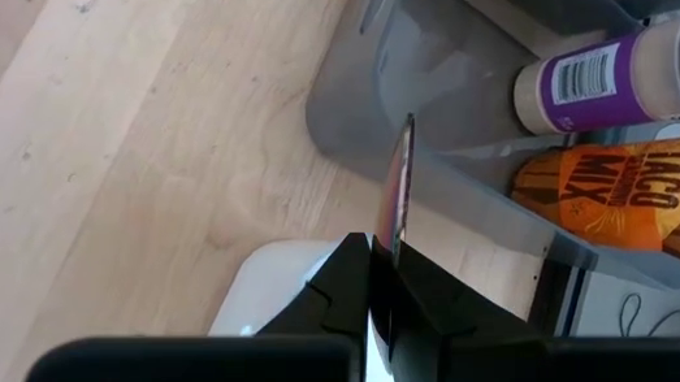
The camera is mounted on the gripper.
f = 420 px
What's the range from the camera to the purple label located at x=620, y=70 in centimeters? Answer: About 20.0 cm.
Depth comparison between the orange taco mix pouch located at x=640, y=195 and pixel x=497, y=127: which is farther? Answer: The more distant is pixel x=497, y=127.
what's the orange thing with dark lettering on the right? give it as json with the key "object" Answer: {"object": "packet of taco mix"}
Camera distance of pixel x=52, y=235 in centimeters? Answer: Approximately 15.6 cm.
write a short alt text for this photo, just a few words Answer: gripper above a wooden surface beside a grey bin
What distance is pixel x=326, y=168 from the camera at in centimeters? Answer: Somewhere near 20.7 cm.
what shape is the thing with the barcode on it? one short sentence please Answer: it's shaped like a cylinder.
